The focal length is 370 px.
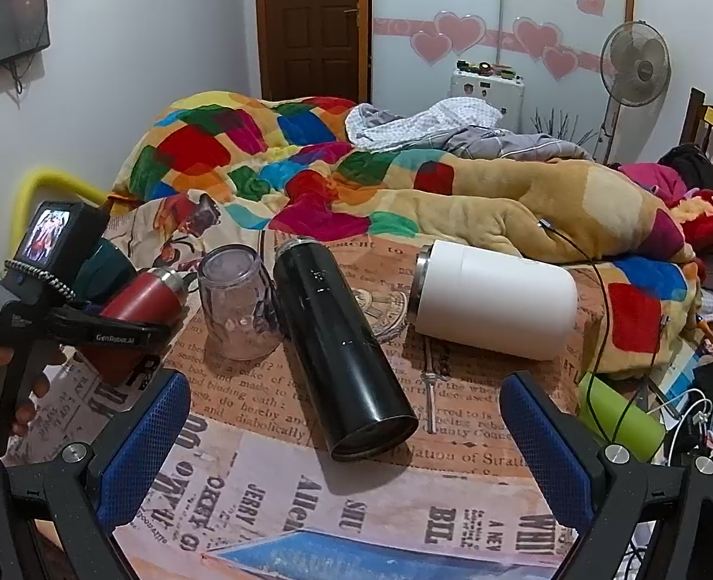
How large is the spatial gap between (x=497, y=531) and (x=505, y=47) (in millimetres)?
2137

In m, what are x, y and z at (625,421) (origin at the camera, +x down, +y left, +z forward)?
(0.177, -0.354, 0.368)

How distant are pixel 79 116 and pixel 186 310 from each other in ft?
4.64

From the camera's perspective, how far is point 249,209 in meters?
0.69

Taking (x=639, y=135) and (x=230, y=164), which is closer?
(x=230, y=164)

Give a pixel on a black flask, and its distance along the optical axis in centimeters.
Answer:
(344, 348), 25.5 centimeters

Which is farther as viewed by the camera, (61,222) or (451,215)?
(451,215)

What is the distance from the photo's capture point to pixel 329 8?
2083 mm

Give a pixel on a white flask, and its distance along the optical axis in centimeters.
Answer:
(496,301), 27.1 centimeters

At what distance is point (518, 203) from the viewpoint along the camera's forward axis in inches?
24.26

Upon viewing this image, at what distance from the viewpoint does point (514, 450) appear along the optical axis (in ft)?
0.82

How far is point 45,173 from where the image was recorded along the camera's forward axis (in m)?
0.95

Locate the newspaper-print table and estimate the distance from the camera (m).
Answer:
[354,534], 0.210 m

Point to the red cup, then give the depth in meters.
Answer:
(143, 293), 0.308 meters

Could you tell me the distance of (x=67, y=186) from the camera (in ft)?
3.54

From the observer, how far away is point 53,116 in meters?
0.95

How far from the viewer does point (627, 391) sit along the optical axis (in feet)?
1.44

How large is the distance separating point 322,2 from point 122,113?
1.68 metres

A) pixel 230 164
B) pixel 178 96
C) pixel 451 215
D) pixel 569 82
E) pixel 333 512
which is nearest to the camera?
pixel 333 512

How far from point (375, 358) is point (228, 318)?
0.411 ft

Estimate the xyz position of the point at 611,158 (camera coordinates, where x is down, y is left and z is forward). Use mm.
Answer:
(-765, -1553, 1738)
